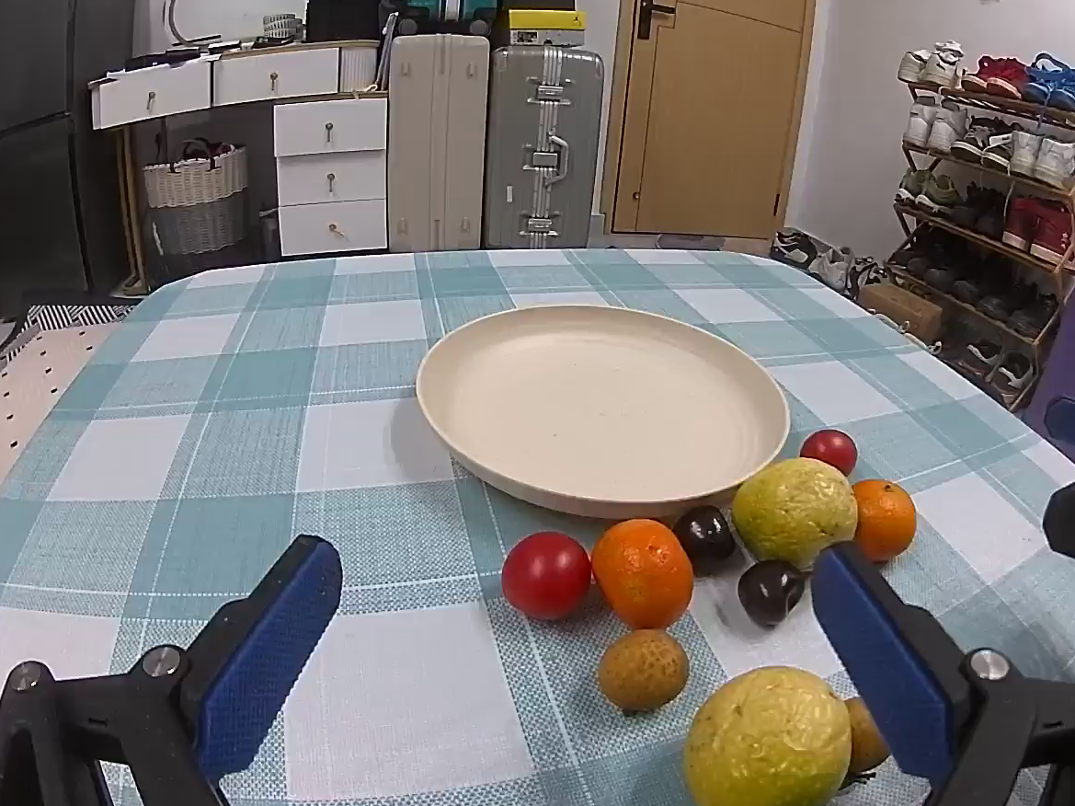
<question>Counting pixel rows from the top of the image, which of the orange near 644,570 or the yellow-green round fruit near 766,753 has the lower row index?</question>
<answer>the orange</answer>
<question>If the camera's near clipping plane were pushed steadily outward, which of the orange near 644,570 or the yellow-green round fruit near 766,753 would get clipped first?</question>
<answer>the yellow-green round fruit</answer>
